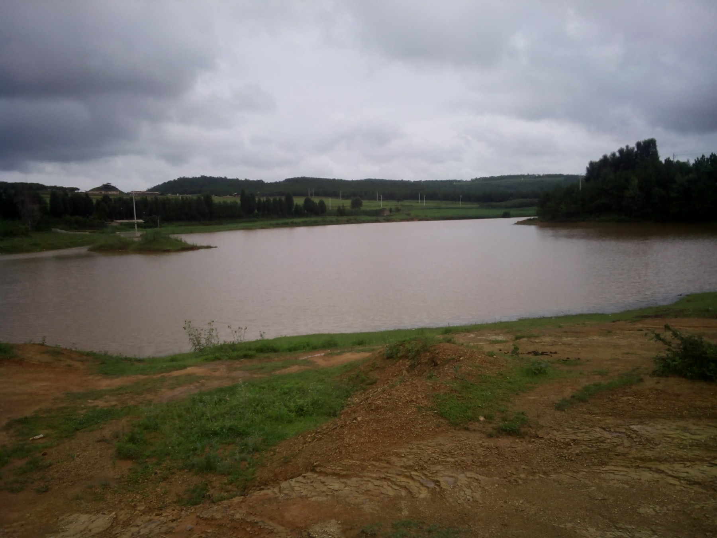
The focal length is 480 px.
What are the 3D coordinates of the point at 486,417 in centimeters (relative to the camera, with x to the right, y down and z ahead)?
(150, 174, 566)

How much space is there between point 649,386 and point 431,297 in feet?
50.9

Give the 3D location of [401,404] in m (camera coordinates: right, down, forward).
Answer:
(0.53, 1.68, 5.98)

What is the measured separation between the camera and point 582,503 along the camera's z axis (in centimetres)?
404

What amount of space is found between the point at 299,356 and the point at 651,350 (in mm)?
7324

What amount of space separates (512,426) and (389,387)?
183cm

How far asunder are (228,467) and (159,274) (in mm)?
30725

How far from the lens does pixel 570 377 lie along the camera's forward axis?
6.84m

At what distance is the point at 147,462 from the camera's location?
235 inches

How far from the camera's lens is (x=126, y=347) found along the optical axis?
15.5m

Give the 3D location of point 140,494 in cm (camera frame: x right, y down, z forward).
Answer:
(-237, 245, 525)

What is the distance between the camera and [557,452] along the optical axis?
4.88 m

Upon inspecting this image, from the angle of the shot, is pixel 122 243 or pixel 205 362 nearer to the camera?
pixel 205 362

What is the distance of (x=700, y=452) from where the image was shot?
4.55m

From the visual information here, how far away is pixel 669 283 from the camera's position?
21906 mm

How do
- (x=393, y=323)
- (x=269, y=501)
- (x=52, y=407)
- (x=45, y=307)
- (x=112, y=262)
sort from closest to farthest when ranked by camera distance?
1. (x=269, y=501)
2. (x=52, y=407)
3. (x=393, y=323)
4. (x=45, y=307)
5. (x=112, y=262)

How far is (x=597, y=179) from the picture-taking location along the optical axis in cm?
7412

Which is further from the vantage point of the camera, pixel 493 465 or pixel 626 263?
pixel 626 263

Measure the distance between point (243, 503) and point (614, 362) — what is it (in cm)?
598

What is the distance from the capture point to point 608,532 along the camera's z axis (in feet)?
12.0

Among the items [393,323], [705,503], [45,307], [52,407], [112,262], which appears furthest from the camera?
[112,262]

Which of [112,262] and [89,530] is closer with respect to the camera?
[89,530]

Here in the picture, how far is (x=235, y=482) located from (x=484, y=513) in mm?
2661
